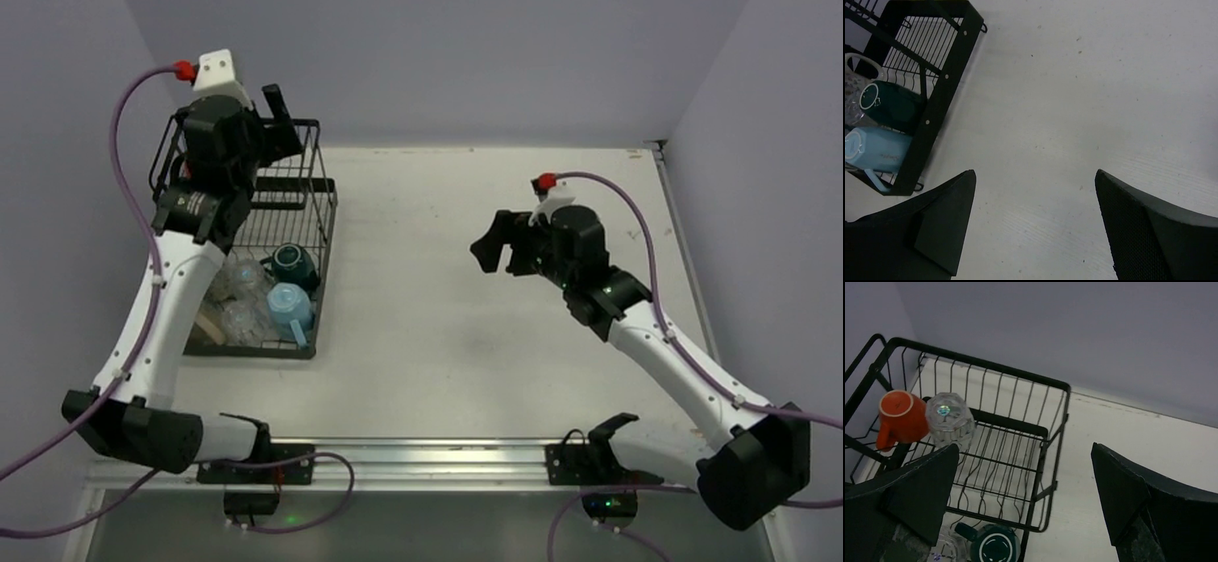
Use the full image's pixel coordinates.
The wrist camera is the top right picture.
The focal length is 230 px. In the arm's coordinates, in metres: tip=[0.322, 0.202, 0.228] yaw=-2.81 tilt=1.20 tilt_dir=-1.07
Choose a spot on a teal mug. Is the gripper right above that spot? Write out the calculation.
Teal mug: at (889, 105)
Where the gripper would land: (1093, 193)
Offset right in the image ≈ -0.301 m
Offset up in the image ≈ 0.144 m
Image right, in the arm's axes = (cos(yaw), sin(yaw)) = (cos(-2.81), sin(-2.81)) = (-0.946, -0.326)
Image up, in the arm's axes = (-sin(yaw), cos(yaw)) = (0.326, -0.946)
Move = offset right * image right + offset up * image up = -0.301 * (-0.946, -0.326) + 0.144 * (0.326, -0.946) = (0.332, -0.038) m
Goal = tip + move = (0.322, 0.202) + (0.332, -0.038) = (0.654, 0.164) m
Distance to move = sqrt(0.332^2 + (-0.038)^2) = 0.334 m
Lined up (within 0.02 m)? 0.334 >= 0.02, so no
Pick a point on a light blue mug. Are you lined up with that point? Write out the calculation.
Light blue mug: at (877, 152)
Where the gripper would land: (1093, 193)
Offset right in the image ≈ -0.323 m
Offset up in the image ≈ 0.069 m
Image right, in the arm's axes = (cos(yaw), sin(yaw)) = (cos(-2.81), sin(-2.81)) = (-0.946, -0.326)
Image up, in the arm's axes = (-sin(yaw), cos(yaw)) = (0.326, -0.946)
Move = offset right * image right + offset up * image up = -0.323 * (-0.946, -0.326) + 0.069 * (0.326, -0.946) = (0.328, 0.040) m
Goal = tip + move = (0.322, 0.202) + (0.328, 0.040) = (0.650, 0.242) m
Distance to move = sqrt(0.328^2 + 0.040^2) = 0.330 m
Lined up (within 0.02 m)? 0.330 >= 0.02, so no
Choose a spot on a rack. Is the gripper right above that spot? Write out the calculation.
Rack: at (943, 76)
Where the gripper would land: (1093, 193)
Offset right in the image ≈ -0.247 m
Offset up in the image ≈ 0.218 m
Image right, in the arm's axes = (cos(yaw), sin(yaw)) = (cos(-2.81), sin(-2.81)) = (-0.946, -0.326)
Image up, in the arm's axes = (-sin(yaw), cos(yaw)) = (0.326, -0.946)
Move = offset right * image right + offset up * image up = -0.247 * (-0.946, -0.326) + 0.218 * (0.326, -0.946) = (0.305, -0.126) m
Goal = tip + move = (0.322, 0.202) + (0.305, -0.126) = (0.627, 0.076) m
Distance to move = sqrt(0.305^2 + (-0.126)^2) = 0.330 m
Lined up (within 0.02 m)? 0.330 >= 0.02, so no
